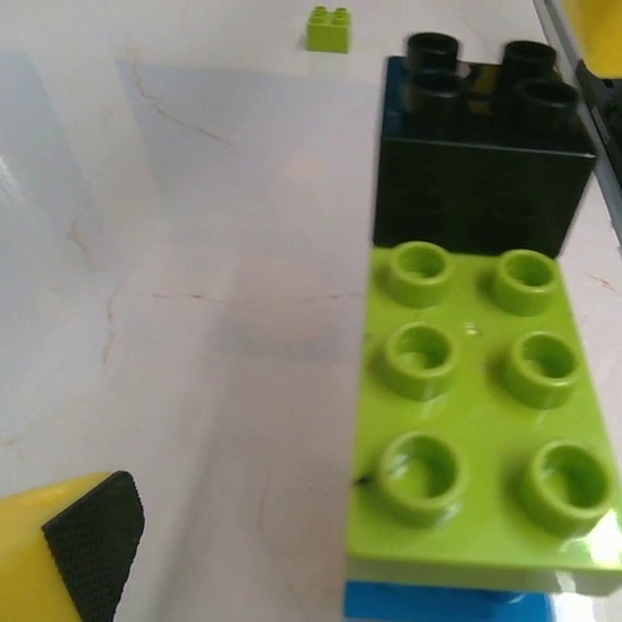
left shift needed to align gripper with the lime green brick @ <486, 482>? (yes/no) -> no
